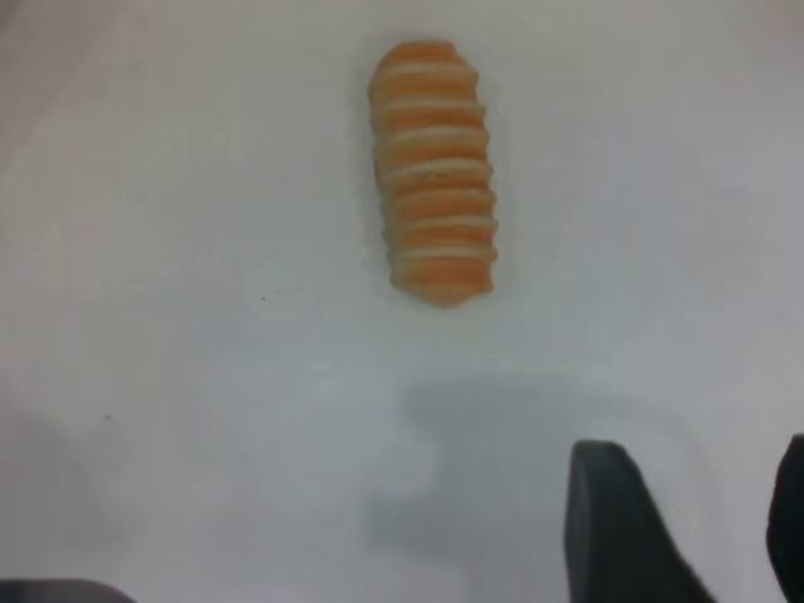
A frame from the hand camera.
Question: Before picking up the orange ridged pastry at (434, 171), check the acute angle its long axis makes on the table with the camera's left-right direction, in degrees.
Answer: 84°

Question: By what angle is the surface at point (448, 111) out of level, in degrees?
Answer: 13°

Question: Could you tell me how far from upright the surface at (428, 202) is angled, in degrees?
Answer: 81°

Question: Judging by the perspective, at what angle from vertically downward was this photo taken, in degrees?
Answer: 9°

